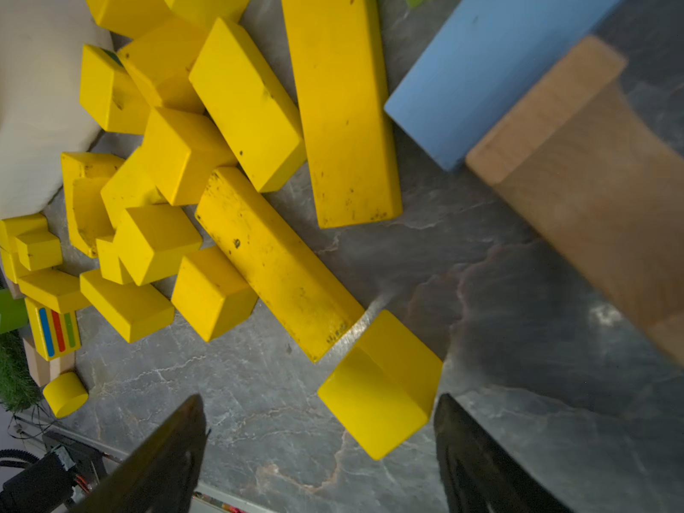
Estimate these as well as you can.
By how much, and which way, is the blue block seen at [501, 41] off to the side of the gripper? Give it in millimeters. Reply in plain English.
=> The left/right gap between the gripper fingers and the blue block seen at [501, 41] measures 46 millimeters right.
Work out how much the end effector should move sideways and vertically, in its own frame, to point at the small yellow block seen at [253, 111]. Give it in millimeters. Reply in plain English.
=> The alignment correction needed for the small yellow block seen at [253, 111] in gripper coordinates is 26 millimeters left and 82 millimeters up.
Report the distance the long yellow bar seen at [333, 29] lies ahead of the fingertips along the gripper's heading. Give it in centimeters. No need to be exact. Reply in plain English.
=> Moving straight along its axis, the tool tip reaches the level of the long yellow bar seen at [333, 29] after 5 centimeters.
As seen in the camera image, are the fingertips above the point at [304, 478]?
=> Yes.
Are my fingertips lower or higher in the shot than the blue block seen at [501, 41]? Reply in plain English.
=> In the shot, the fingertips appear lower than the blue block seen at [501, 41].
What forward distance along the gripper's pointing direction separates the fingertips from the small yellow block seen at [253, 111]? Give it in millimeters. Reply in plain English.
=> Counting only the direction the gripper points, the small yellow block seen at [253, 111] is ahead of the jaw tips by 64 millimeters.
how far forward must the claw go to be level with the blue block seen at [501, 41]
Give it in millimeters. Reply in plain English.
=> The gripper's remaining advance to be level with the blue block seen at [501, 41] is 25 millimeters.
